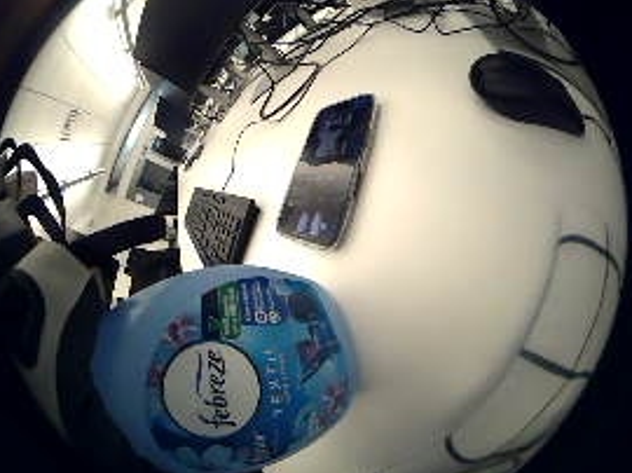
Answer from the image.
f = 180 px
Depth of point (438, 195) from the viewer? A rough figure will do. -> Approximately 0.09 m
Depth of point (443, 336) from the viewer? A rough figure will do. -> Approximately 0.07 m
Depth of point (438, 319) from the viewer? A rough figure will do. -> Approximately 0.08 m
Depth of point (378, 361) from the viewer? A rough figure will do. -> Approximately 0.09 m
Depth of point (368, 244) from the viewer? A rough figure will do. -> Approximately 0.11 m
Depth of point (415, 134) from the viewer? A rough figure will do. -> Approximately 0.11 m
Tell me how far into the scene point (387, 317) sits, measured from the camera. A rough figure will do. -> Approximately 0.09 m
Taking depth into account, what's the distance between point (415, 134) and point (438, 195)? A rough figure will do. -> Approximately 0.05 m
